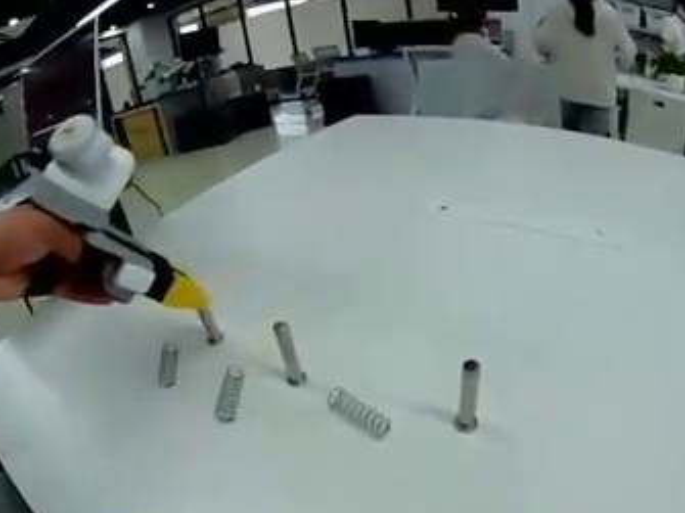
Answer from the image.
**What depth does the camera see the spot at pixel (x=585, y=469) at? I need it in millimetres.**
229 millimetres

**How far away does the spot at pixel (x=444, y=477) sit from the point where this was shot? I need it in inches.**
10 inches

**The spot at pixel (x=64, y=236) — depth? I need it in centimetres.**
28 centimetres

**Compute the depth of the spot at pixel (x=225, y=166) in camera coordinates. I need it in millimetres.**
3947 millimetres

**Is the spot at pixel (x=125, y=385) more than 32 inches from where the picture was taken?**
No

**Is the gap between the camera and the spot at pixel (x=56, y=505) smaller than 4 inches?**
No

